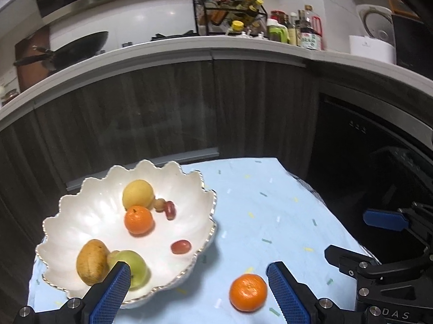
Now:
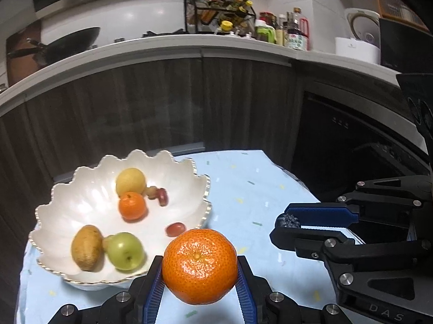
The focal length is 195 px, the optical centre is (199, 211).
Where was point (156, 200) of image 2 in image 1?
[164, 213]
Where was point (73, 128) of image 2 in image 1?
[84, 134]
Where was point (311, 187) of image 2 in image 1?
[328, 193]
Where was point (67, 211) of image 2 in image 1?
[74, 223]
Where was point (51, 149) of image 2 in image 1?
[62, 155]
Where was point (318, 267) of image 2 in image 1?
[327, 290]
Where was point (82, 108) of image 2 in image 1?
[92, 114]
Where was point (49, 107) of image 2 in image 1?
[58, 114]
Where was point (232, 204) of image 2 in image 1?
[241, 219]
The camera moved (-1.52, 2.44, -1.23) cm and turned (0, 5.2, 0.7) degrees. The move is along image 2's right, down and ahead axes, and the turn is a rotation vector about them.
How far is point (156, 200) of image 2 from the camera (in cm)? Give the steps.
Match in image 1: (164, 213)
Lens distortion: small
Corrected for the turn = (164, 213) rotated by (0, -5.2, -0.7) degrees = (145, 214)
Disparity in y = 214 − 200 = 14 px
Pixels from centre = 214 − 211 = 3 px
Depth = (focal length × move down − pixels from centre × move ahead) / disparity = (195 × 2.44 − 3 × (-1.23)) / 14 = (475.8 − (-3.69)) / 14 = 479.49 / 14 = 34.2 cm
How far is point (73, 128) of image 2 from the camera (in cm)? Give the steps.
Match in image 1: (84, 134)
Lens distortion: too large to triangulate
Depth ≈ 48.8 cm
